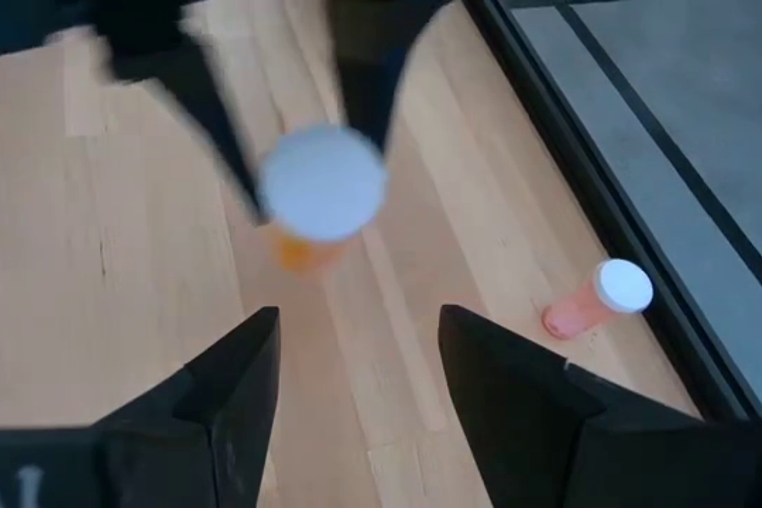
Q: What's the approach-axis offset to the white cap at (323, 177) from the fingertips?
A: about 6.9 cm
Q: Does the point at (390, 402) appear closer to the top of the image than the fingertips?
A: no
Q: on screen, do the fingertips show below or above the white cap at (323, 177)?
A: below
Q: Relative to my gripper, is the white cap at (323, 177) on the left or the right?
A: left
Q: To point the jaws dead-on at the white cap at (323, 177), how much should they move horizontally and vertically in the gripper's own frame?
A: left by 1.2 cm and up by 2.3 cm
